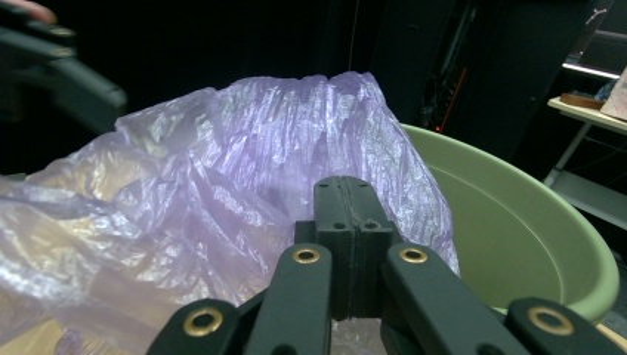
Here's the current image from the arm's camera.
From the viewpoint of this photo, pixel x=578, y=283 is 7.2 in away.
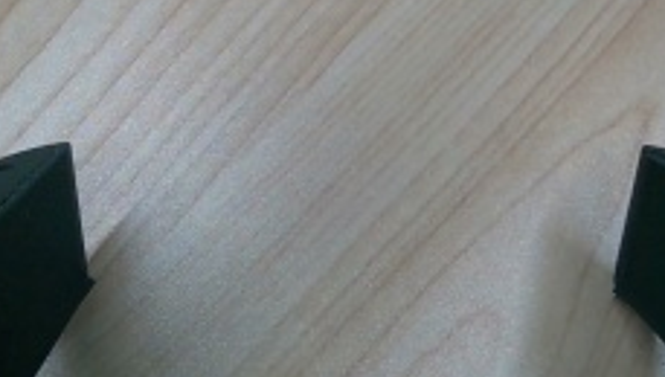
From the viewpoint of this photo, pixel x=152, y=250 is 4.0 in away.
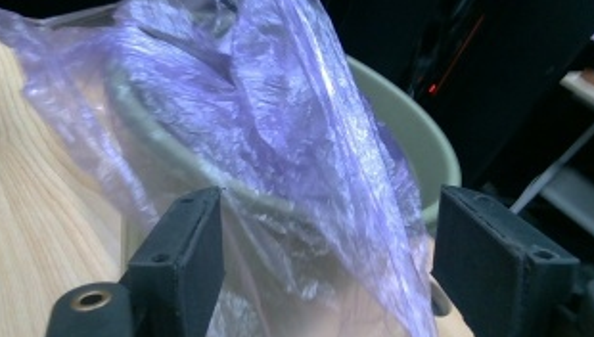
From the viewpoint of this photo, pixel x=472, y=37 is 74.6 in away.
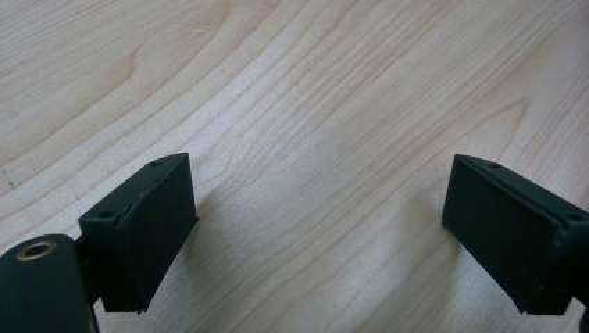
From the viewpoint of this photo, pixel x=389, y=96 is 4.8 in away.
